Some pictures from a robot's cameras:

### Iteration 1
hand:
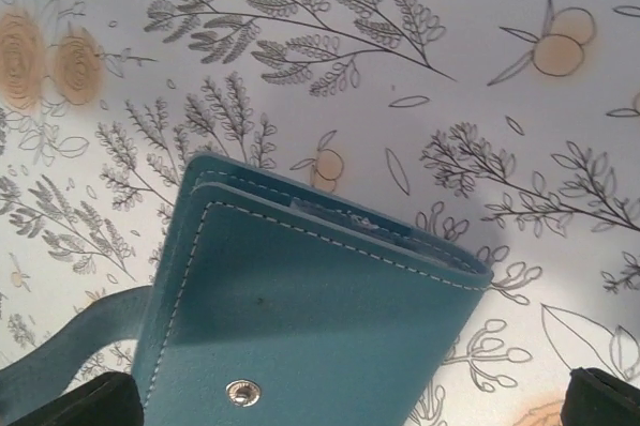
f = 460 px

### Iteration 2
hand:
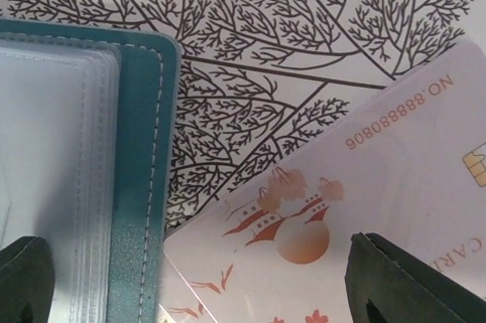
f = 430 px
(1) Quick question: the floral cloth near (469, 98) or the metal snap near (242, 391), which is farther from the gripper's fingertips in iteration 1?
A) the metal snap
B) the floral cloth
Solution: B
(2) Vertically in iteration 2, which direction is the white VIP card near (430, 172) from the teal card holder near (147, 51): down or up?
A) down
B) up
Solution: A
